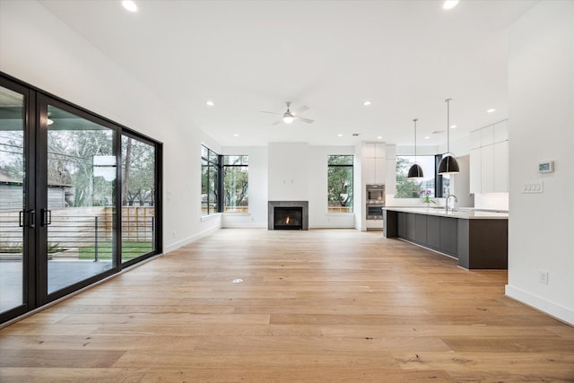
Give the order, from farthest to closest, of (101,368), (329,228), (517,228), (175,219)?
(329,228), (175,219), (517,228), (101,368)

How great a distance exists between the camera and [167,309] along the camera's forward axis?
2318 millimetres

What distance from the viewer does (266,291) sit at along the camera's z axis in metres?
2.76

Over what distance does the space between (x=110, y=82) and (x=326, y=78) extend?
3.07 meters

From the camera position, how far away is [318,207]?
8617mm

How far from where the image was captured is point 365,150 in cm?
805

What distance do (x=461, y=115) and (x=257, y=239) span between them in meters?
5.71

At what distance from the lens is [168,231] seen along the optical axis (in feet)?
15.5

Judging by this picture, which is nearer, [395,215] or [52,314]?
[52,314]

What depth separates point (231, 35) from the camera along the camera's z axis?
270 cm

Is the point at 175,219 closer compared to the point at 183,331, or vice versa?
the point at 183,331

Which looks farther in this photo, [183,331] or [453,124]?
[453,124]

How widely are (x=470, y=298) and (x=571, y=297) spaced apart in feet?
2.47

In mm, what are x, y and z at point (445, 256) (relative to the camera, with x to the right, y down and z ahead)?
(2966, 1227, 4414)

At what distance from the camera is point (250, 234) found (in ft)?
23.4

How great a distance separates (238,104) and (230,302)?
3.70m

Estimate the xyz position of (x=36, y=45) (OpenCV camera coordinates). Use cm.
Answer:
(-238, -139, 223)

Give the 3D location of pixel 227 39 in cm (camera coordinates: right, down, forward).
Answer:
(-70, -179, 276)

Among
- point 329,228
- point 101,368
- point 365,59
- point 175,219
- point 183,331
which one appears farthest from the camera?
point 329,228

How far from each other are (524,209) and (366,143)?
19.4ft

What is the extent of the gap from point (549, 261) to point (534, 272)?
20 cm

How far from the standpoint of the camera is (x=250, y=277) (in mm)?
3266

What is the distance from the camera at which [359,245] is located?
5.52 metres
